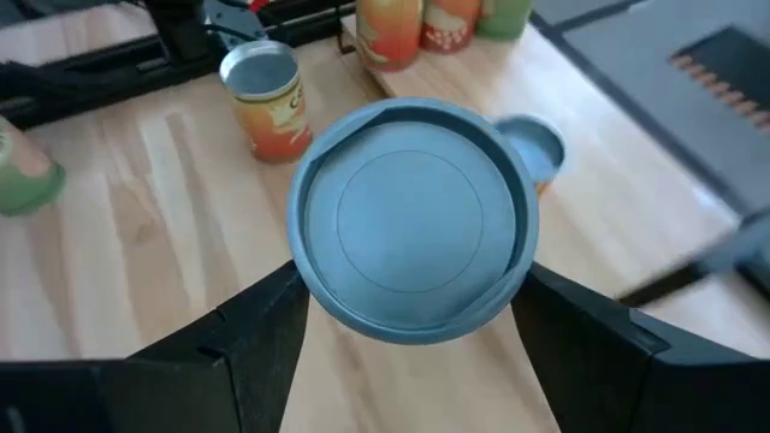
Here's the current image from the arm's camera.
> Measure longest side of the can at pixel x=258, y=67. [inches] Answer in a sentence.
The estimate for the length of the can at pixel x=258, y=67 is 4 inches.
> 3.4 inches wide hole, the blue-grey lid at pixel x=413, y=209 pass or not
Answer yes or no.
yes
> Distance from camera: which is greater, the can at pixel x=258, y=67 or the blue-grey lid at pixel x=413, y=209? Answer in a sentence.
Given the can at pixel x=258, y=67 and the blue-grey lid at pixel x=413, y=209, the farther one from the lens is the can.
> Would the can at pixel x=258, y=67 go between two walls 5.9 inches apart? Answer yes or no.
yes
